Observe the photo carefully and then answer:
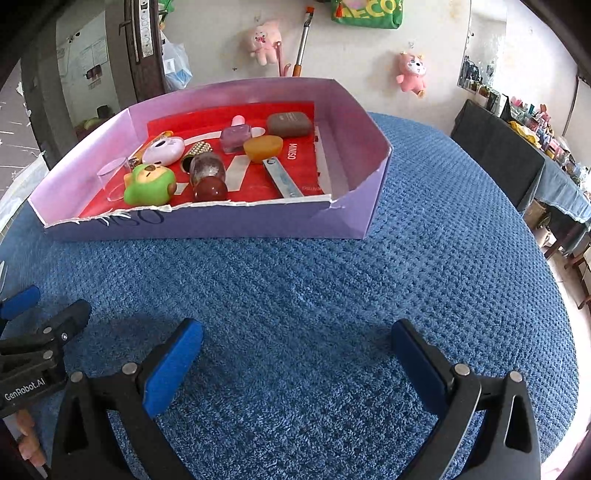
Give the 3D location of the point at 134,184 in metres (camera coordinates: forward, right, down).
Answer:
(0.134, -0.123, -0.055)

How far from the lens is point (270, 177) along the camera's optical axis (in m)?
0.172

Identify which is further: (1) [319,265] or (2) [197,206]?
(1) [319,265]

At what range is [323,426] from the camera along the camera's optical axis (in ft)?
0.261

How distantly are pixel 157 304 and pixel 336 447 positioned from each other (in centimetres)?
12.2

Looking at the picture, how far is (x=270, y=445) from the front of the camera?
7.4 centimetres

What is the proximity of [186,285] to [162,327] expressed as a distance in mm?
29

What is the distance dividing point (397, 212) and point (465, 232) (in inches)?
2.68

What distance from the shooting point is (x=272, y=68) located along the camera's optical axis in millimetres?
825

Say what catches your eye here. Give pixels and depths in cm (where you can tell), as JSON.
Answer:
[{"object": "door", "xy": [140, 44]}, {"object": "dark-covered table", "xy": [518, 158]}, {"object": "nail clipper", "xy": [282, 177], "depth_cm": 16.7}]

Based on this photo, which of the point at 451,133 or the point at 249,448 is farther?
the point at 451,133

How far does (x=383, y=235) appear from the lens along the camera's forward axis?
14.8 cm

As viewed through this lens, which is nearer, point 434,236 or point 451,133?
point 434,236

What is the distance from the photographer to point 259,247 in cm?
13.9

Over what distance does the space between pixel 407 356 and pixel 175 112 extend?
0.366 m

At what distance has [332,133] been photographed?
9.19 inches

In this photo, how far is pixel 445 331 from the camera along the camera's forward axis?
0.105 m

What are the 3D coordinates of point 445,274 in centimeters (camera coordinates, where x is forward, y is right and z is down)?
(12.8, 10.0, 1.2)
